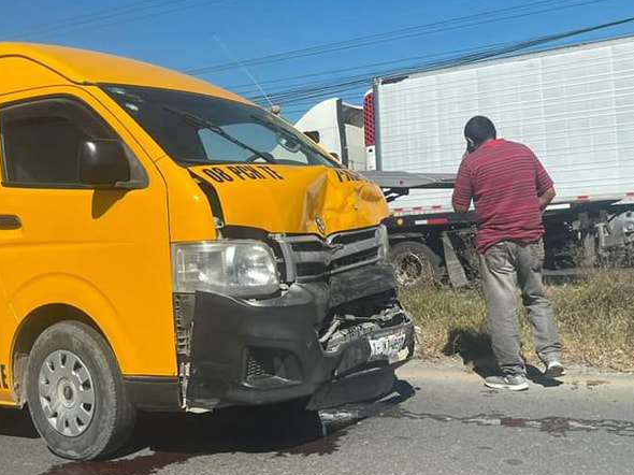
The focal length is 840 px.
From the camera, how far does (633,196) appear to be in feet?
43.9

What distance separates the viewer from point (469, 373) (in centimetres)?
684

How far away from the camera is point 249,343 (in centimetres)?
419

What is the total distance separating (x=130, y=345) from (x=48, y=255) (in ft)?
2.37

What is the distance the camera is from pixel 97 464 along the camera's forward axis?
15.2 ft

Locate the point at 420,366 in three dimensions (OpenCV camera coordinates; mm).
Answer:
(880, 1099, 7216)

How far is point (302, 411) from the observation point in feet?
18.5

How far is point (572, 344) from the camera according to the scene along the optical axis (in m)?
7.22

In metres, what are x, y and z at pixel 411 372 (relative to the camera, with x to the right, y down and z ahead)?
(0.77, 1.11, 7.01)

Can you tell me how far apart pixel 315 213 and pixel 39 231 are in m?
1.54

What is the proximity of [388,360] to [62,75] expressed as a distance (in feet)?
8.30

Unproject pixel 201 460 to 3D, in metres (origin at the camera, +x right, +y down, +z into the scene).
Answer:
(-0.65, 1.25, 4.74)

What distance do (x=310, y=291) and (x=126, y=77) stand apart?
5.85 ft

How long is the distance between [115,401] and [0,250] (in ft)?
3.71

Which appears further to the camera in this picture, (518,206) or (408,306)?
(408,306)

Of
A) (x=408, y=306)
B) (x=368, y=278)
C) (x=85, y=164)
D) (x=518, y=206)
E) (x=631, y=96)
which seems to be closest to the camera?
(x=85, y=164)

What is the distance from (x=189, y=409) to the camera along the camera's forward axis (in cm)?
434

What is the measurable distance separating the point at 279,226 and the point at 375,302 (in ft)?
3.42

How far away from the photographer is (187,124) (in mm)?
4935

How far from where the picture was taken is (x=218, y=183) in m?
4.28

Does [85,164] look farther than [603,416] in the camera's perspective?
No

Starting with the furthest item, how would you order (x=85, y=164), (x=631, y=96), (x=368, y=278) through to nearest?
(x=631, y=96) > (x=368, y=278) > (x=85, y=164)

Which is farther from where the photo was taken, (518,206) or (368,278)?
(518,206)
